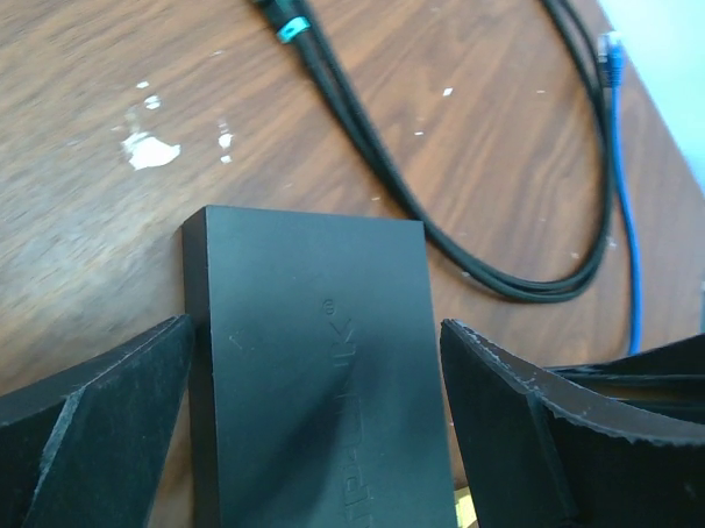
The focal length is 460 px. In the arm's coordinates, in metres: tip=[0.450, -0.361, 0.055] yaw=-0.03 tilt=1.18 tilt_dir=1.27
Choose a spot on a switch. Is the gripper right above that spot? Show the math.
Switch: pixel (321, 354)
Going straight down, the gripper lands at: (303, 329)
Error right in the picture ≈ 0.007 m
Error up in the picture ≈ -0.008 m
Picture right, in the arm's axes = (cos(yaw), sin(yaw)) = (cos(-0.03), sin(-0.03)) = (1.000, -0.030)
Picture up, in the arm's axes = (-sin(yaw), cos(yaw)) = (0.030, 1.000)
Move = error right * picture right + error up * picture up = 0.007 * (1.000, -0.030) + (-0.008) * (0.030, 1.000) = (0.007, -0.008) m
Target = tip + move = (0.450, -0.361) + (0.007, -0.008) = (0.457, -0.369) m
Distance to move = sqrt(0.007^2 + (-0.008)^2) = 0.011 m
Lined up (within 0.02 m)? 0.011 < 0.02, so yes
